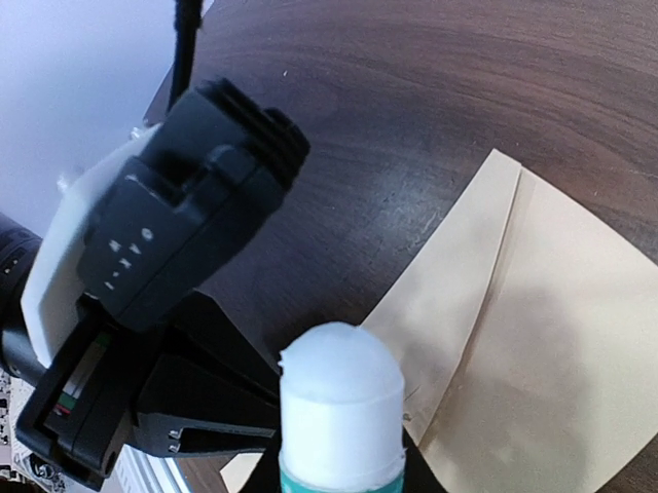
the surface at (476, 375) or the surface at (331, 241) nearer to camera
The surface at (476, 375).
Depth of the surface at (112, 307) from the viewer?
6.1 centimeters.
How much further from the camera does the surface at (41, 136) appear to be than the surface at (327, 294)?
25.7 centimeters.
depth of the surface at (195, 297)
11.6 centimeters.
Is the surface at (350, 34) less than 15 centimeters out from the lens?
No.
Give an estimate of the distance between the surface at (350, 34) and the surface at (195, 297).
19.0 centimeters.
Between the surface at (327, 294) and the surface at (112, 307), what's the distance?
10.8 centimeters.
